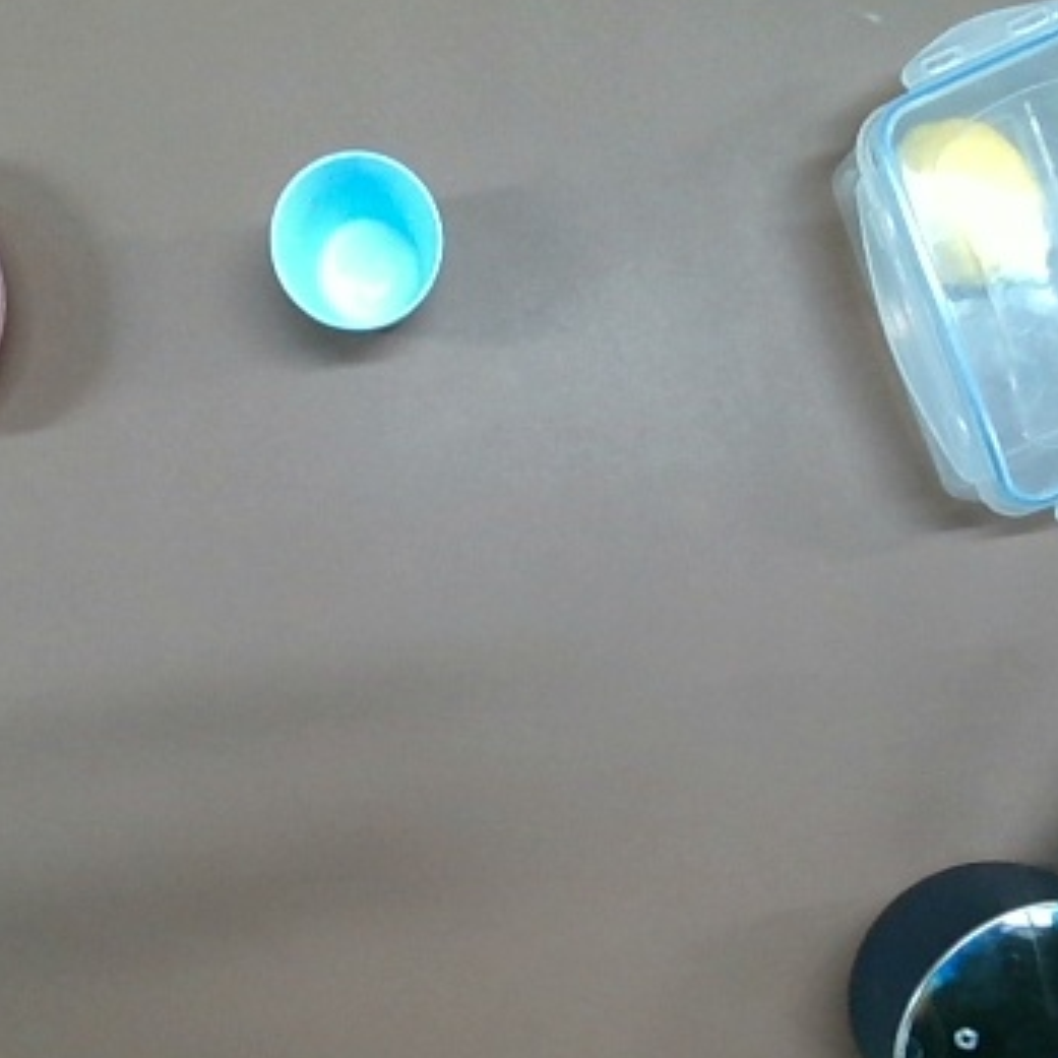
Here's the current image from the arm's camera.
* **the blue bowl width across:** 8 centimetres
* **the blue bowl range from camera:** 59 centimetres
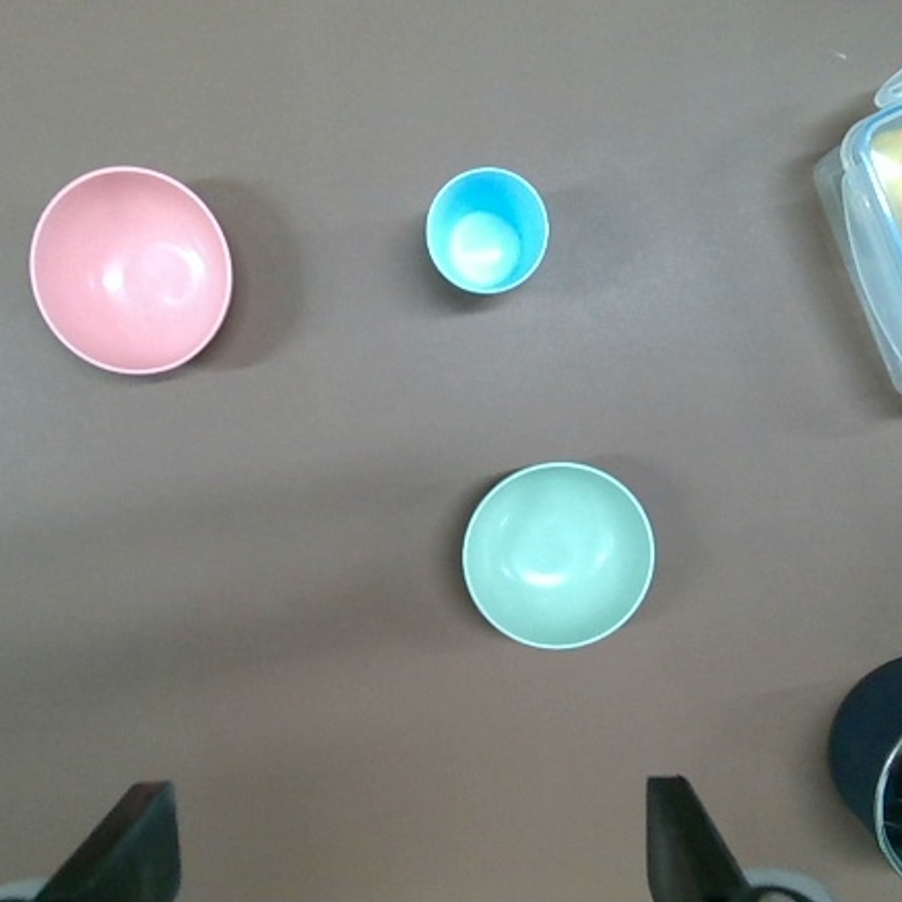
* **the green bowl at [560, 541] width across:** 14 centimetres
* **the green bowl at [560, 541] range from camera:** 61 centimetres
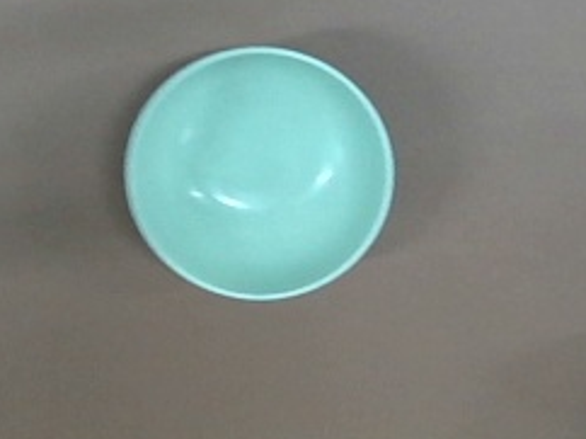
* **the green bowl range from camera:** 53 centimetres
